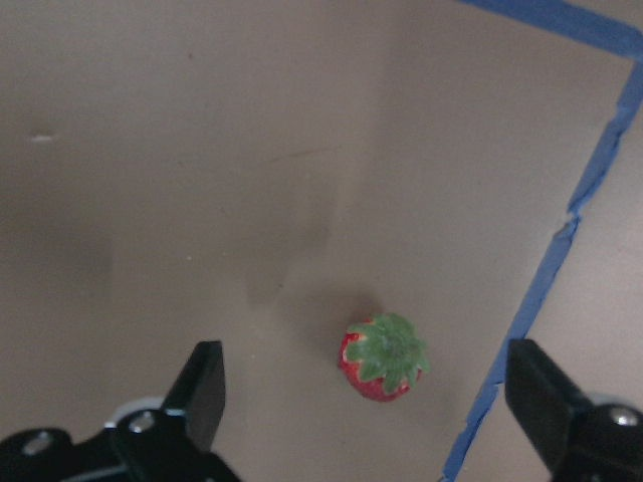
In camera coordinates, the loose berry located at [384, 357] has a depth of 16.5 cm.
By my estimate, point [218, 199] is 15.7 cm from the camera.
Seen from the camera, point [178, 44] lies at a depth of 13.7 cm.
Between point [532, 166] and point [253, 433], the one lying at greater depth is point [253, 433].
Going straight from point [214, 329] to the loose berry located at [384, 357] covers 6.4 cm.
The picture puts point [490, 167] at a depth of 16.8 cm.
